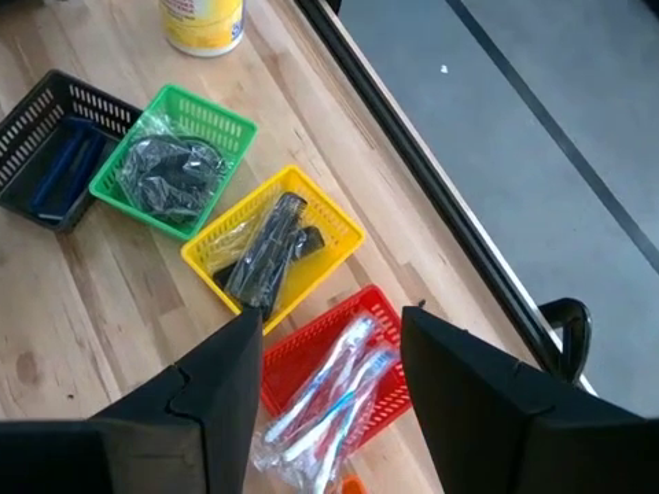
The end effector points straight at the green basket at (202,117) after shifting eleven centimetres to the left and two centimetres up.
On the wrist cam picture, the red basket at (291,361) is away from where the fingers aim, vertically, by twenty-one centimetres down.
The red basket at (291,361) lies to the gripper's left.
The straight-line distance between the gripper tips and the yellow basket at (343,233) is thirty-seven centimetres.
